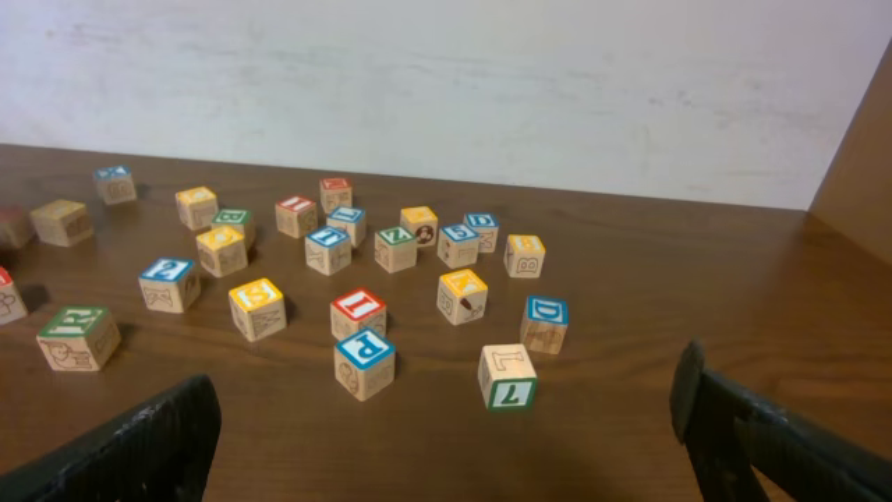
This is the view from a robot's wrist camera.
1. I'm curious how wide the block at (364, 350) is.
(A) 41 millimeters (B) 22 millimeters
A
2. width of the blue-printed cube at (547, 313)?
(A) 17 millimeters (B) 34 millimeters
B
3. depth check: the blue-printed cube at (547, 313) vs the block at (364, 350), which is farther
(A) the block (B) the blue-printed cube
B
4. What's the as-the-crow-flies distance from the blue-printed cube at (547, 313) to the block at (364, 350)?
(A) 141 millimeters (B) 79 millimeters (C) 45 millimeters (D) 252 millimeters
A
